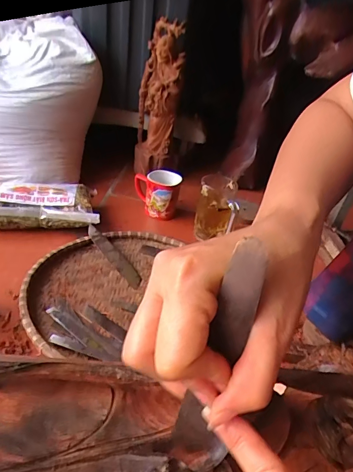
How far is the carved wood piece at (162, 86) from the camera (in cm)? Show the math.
Endpoints: (167, 17), (143, 174)
Physical size ≈ 38.6 cm
Size in pixels = sqrt((167 - 143)^2 + (174 - 17)^2) = 159 px
Focal length ≈ 380 px
Depth = focal length * physical size / size in pixels = 380 * 38.6 / 159 = 92.3 cm
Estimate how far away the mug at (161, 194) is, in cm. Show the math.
Endpoints: (159, 169), (159, 219)
Physical size ≈ 11.3 cm
Size in pixels = 219 - 169 = 50 px
Depth = focal length * physical size / size in pixels = 380 * 11.3 / 50 = 85.9 cm
